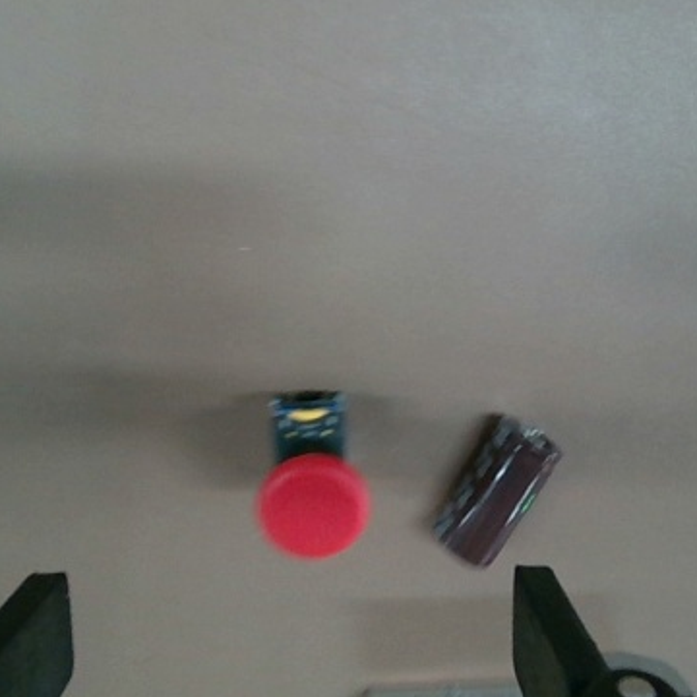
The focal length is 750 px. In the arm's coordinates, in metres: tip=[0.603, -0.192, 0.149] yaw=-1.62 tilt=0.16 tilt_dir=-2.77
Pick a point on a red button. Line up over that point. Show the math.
Red button: pixel (312, 506)
Spot straight below the gripper: (293, 361)
Offset right in the picture ≈ 0.005 m
Offset up in the picture ≈ -0.028 m
Picture right, in the arm's axes = (cos(yaw), sin(yaw)) = (cos(-1.62), sin(-1.62)) = (-0.049, -0.999)
Picture up, in the arm's axes = (-sin(yaw), cos(yaw)) = (0.999, -0.049)
Move = offset right × picture right + offset up × picture up = 0.005 × (-0.049, -0.999) + (-0.028) × (0.999, -0.049) = (-0.028, -0.004) m
New position = tip + move = (0.603, -0.192) + (-0.028, -0.004) = (0.575, -0.196) m
Length of the move = √((-0.028)² + (-0.004)²) = 0.028 m
Lined up before moving (within 0.02 m)? 0.028 ≥ 0.02, so no
